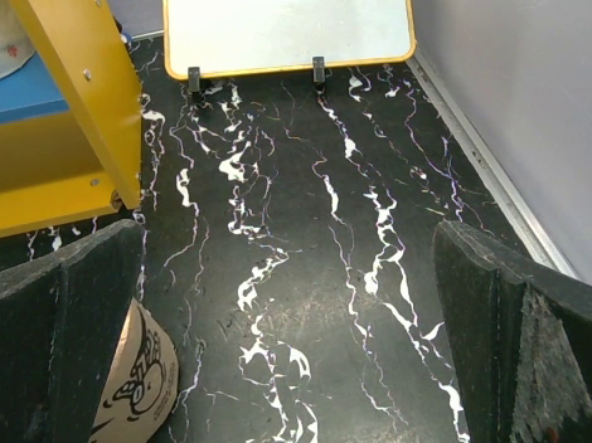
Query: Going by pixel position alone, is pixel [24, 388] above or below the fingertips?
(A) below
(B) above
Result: (A)
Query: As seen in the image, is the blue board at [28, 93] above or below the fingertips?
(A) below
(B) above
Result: (B)
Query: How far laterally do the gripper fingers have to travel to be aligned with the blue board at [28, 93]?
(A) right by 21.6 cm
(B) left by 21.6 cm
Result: (B)
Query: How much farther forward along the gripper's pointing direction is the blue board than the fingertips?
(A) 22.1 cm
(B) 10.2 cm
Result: (A)
